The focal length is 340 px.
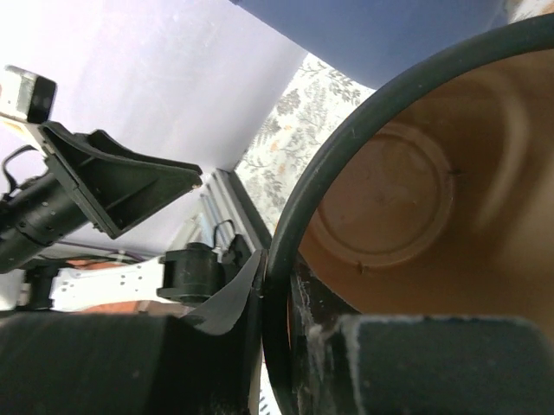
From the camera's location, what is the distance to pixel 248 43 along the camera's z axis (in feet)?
2.026

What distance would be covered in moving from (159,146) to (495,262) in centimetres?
63.6

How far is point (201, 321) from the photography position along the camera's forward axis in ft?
0.234

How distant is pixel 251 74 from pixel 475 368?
692 millimetres

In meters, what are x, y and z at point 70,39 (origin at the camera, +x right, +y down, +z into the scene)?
(-0.322, -0.265, 0.515)

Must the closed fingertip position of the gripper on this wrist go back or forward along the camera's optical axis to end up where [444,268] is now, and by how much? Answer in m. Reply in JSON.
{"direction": "forward", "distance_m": 0.045}

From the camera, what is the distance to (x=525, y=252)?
17.3 cm

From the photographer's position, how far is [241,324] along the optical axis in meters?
0.069

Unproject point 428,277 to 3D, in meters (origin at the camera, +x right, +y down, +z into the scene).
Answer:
(0.086, 0.038, 0.194)

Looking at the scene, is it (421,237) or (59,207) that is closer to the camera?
(421,237)

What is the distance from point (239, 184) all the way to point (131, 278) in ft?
0.960

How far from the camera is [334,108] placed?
52.7 cm

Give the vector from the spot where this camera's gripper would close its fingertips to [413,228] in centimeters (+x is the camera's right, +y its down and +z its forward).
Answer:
(8.1, -0.8, 5.4)

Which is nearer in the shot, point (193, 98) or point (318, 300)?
point (318, 300)

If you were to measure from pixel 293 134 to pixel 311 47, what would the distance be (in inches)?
9.60

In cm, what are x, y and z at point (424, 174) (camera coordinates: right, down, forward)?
(8.0, -2.1, 18.8)

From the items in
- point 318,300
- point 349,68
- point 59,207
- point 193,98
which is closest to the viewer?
point 318,300

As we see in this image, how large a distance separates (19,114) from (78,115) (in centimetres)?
34.9

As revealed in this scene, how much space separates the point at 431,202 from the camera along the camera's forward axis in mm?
197

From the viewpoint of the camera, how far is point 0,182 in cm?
54.8

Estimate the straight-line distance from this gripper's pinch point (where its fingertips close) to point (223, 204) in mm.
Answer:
573

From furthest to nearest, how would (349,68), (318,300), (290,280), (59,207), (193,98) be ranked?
1. (193,98)
2. (349,68)
3. (59,207)
4. (290,280)
5. (318,300)

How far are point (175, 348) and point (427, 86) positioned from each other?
93 mm

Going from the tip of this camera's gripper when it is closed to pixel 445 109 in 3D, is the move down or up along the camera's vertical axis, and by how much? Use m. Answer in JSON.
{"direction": "up", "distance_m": 0.065}

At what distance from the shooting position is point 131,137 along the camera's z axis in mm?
647

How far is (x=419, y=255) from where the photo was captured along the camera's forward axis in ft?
0.667

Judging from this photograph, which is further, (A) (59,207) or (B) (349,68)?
(B) (349,68)
